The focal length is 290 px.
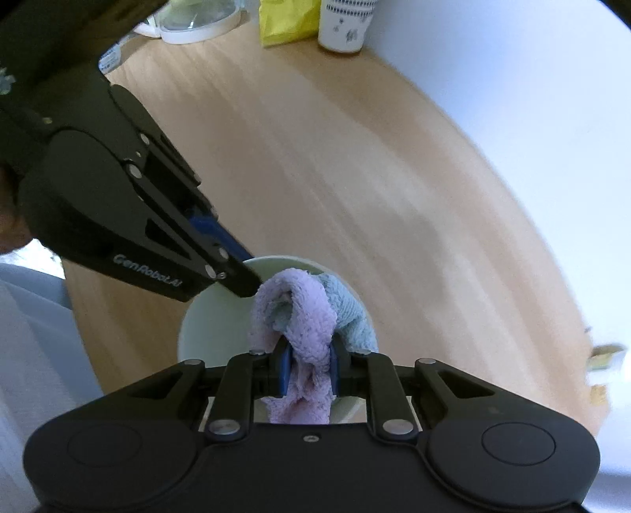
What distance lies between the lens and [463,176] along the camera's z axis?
0.330 m

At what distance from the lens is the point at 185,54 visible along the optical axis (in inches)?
13.85

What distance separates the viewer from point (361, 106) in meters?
0.343

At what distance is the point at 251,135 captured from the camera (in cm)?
31.4

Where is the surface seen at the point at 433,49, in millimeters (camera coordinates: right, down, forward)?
(154, -299, 283)

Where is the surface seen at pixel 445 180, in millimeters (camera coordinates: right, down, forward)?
(157, -115, 324)

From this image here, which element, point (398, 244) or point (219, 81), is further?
point (219, 81)

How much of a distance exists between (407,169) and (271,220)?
0.172 metres

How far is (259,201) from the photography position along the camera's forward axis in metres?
0.294

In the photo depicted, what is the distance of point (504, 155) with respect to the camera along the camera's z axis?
11.75 inches

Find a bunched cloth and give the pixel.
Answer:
(300, 316)

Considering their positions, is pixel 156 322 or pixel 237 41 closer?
pixel 156 322

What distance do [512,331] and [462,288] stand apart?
0.292 ft

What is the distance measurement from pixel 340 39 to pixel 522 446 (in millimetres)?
485

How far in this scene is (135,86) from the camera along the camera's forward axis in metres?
0.328

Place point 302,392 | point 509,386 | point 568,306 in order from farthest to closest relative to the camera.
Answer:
point 568,306
point 509,386
point 302,392

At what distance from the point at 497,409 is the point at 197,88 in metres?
0.458

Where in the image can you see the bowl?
[213, 328]

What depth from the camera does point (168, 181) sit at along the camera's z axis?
0.122 m
